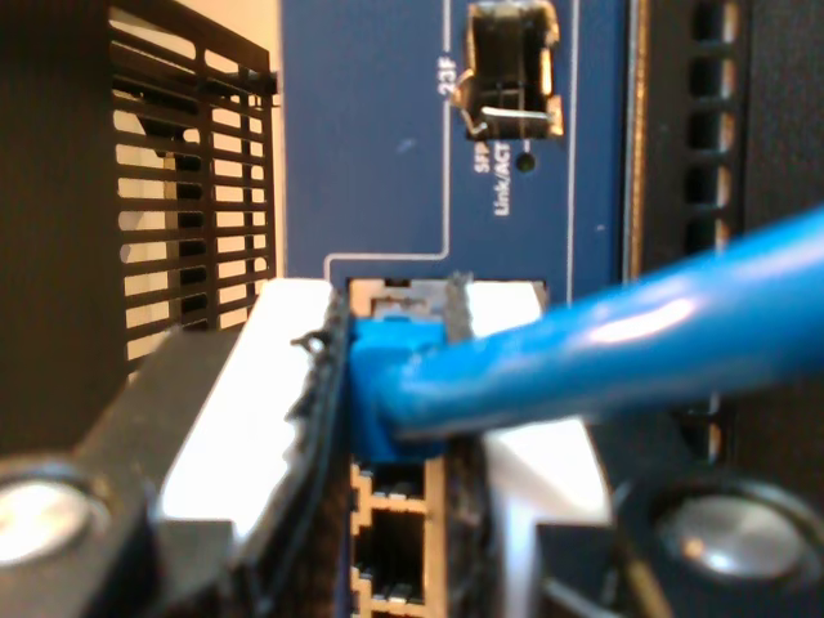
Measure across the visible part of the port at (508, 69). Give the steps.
Physical span ≈ 1.0 cm
Edges: (465, 71), (553, 68)
Apparent span = sqrt((553 - 465)^2 + (71 - 68)^2) = 88 px
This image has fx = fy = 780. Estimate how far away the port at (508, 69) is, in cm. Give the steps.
Distance from the camera = focal length * physical span / apparent span = 780 * 1.0 / 88 = 8.9 cm
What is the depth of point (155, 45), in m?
0.361
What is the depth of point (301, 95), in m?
0.100
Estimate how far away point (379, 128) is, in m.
0.099
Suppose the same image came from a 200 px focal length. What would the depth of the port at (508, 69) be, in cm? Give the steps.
Distance from the camera = focal length * physical span / apparent span = 200 * 1.0 / 88 = 2.3 cm
